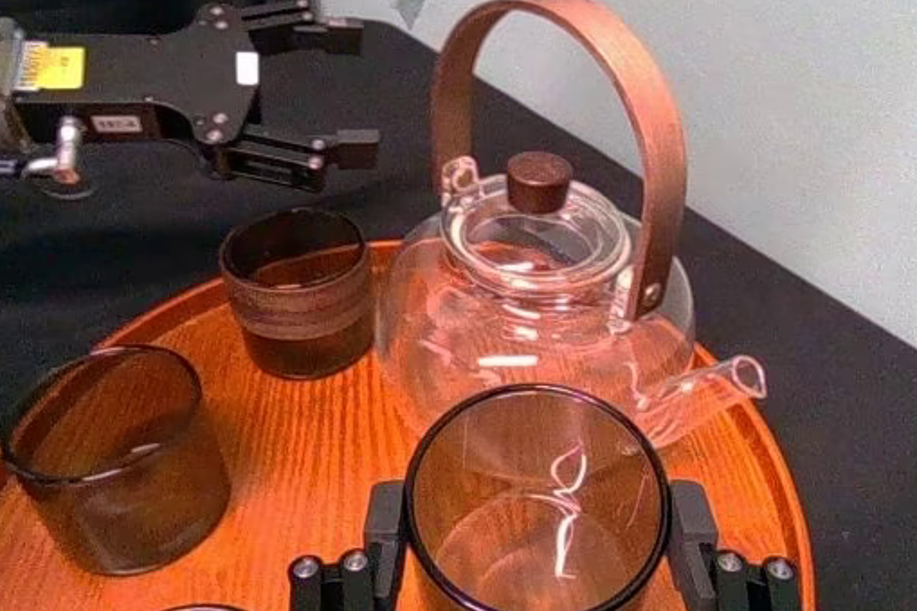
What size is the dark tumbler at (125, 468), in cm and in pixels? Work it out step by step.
True size ≈ 8.5 cm
Edge pixels: (72, 362), (170, 559)
Apparent size = √((170 - 72)² + (559 - 362)²) = 220 px
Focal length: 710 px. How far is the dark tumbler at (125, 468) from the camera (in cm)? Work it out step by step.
Distance from the camera = focal length × true size / apparent size = 710 × 8.5 / 220 = 27.4 cm
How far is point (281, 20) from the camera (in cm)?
35.1
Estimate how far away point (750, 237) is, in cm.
47.3
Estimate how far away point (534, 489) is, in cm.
21.3
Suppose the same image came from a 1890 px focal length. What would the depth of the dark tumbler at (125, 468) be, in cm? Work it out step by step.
Distance from the camera = focal length × true size / apparent size = 1890 × 8.5 / 220 = 73.0 cm
